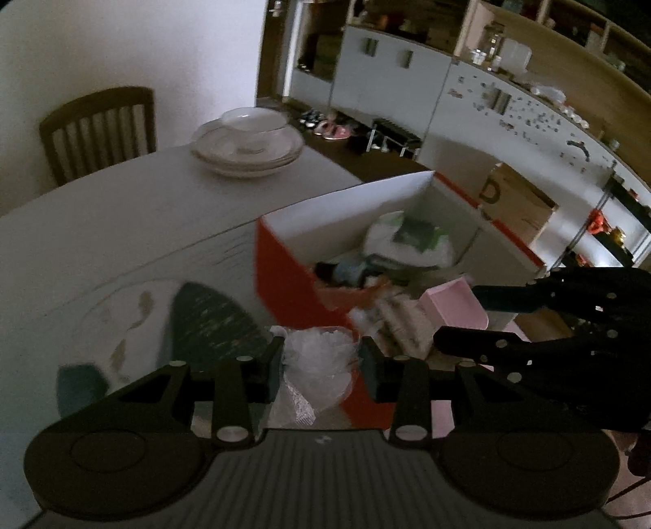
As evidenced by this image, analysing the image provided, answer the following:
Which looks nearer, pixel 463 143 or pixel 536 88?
pixel 536 88

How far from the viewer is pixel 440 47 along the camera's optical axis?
5.131ft

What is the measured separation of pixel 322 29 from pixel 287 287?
116.14 inches

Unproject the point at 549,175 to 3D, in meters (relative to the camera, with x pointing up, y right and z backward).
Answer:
(0.551, 1.307, -1.338)

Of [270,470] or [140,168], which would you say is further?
[140,168]

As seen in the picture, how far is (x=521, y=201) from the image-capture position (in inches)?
55.65

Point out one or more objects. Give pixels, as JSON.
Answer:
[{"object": "patterned glass turntable", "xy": [162, 309]}, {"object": "crumpled clear plastic bag", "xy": [319, 362]}]

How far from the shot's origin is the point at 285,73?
261.7 centimetres

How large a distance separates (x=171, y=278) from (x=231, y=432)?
32.3 cm

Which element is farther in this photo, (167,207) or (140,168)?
(140,168)

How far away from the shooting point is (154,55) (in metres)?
0.779

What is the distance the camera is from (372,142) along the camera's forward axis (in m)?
2.116

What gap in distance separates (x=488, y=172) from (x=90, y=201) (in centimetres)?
197.8

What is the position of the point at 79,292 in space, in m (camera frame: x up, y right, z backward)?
(-0.027, -0.305, -0.293)

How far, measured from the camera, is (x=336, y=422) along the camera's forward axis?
10.34 inches

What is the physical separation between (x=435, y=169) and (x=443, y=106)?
45.8cm

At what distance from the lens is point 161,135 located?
1.038 m

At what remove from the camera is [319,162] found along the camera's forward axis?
1.885 feet
